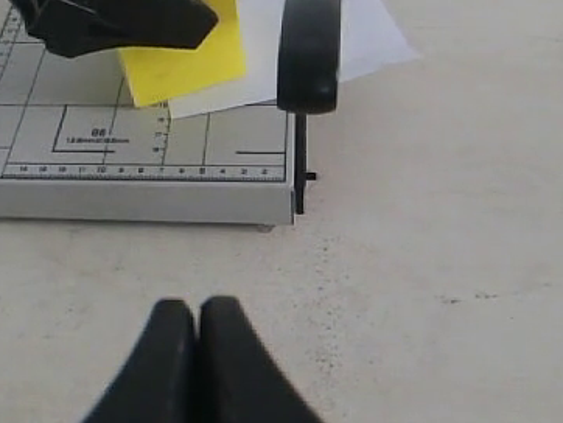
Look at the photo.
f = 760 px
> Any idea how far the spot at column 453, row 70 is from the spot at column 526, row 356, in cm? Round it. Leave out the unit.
18
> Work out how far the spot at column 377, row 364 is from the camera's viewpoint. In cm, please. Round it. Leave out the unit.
35
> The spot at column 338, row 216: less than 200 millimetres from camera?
no
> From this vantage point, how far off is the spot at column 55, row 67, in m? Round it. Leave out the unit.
0.41
